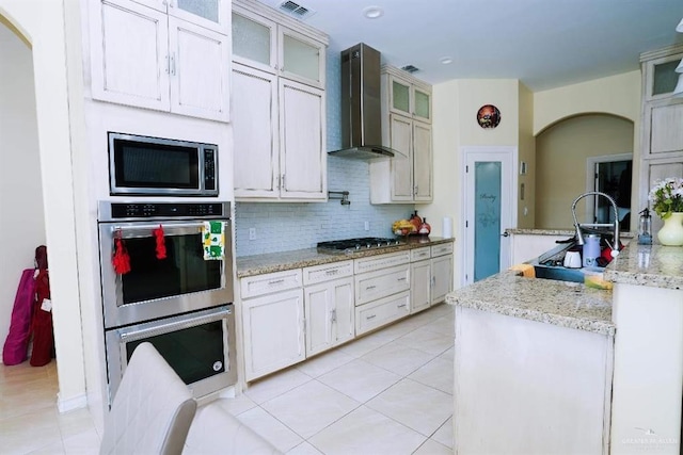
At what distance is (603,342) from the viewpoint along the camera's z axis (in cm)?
124

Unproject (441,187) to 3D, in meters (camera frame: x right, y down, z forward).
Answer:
(1.39, -0.56, 4.75)

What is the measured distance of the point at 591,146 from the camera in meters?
6.23

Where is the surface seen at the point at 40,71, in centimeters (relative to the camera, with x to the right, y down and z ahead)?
(-192, -99, 217)

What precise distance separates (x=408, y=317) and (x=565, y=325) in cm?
282

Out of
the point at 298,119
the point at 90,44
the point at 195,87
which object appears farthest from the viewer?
the point at 298,119

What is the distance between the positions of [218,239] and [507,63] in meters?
3.88

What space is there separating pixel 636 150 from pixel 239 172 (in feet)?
15.8

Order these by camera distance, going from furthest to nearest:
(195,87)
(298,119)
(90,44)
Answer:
(298,119) > (195,87) > (90,44)

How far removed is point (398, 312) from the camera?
3764 millimetres

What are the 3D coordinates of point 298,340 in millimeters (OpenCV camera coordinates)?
(-349, 914, 2764)

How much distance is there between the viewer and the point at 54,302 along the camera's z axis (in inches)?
89.1

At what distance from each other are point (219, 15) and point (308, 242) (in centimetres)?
211

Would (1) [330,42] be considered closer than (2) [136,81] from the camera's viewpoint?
No

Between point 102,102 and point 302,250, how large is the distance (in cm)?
203

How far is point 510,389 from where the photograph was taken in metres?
1.45

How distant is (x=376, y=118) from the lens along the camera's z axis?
3.65m

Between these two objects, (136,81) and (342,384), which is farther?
(342,384)

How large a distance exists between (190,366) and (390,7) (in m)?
3.12

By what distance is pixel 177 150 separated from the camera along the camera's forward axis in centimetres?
209

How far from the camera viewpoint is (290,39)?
3.02 metres

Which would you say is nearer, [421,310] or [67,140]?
[67,140]

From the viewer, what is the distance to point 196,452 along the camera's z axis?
2.47 ft
